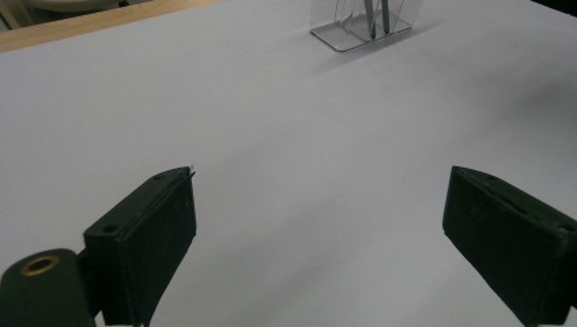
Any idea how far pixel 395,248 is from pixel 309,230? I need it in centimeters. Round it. 6 cm
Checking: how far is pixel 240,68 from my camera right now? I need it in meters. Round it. 0.30 m
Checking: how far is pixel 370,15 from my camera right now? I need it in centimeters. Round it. 31 cm
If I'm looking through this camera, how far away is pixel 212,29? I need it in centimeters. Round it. 35 cm
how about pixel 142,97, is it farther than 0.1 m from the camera Yes
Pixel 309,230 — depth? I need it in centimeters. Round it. 19 cm
